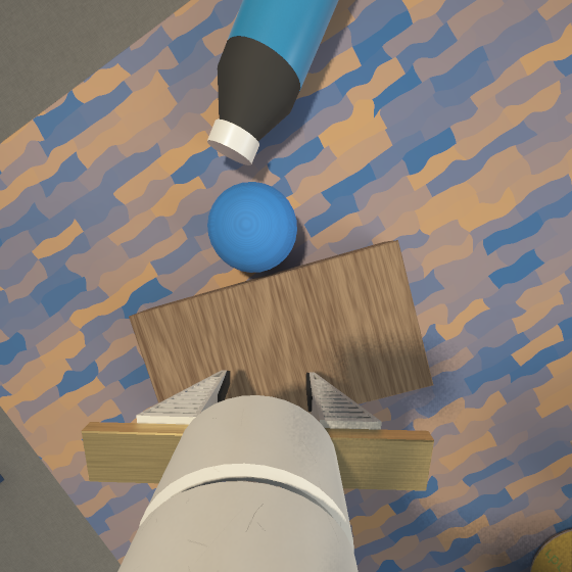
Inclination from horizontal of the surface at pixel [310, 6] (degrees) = 41 deg
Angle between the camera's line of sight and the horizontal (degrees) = 83 deg
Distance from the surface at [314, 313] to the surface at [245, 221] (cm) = 7.3 cm
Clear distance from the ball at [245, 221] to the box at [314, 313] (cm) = 0.4 cm
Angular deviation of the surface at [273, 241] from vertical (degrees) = 52 deg
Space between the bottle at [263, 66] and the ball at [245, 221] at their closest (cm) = 1.3 cm
